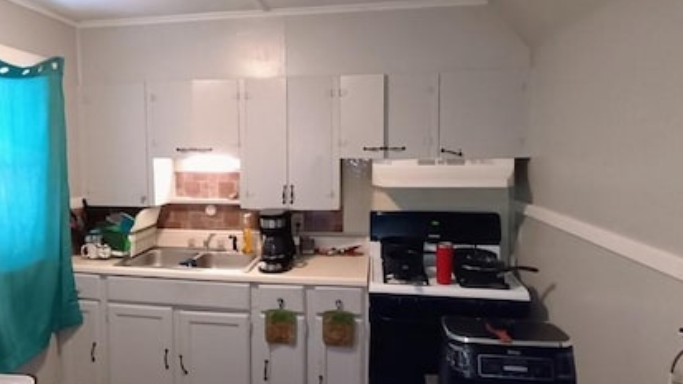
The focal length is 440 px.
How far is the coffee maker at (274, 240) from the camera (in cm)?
274.8
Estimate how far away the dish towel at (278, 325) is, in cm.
253.3
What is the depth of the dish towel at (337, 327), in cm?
247.3
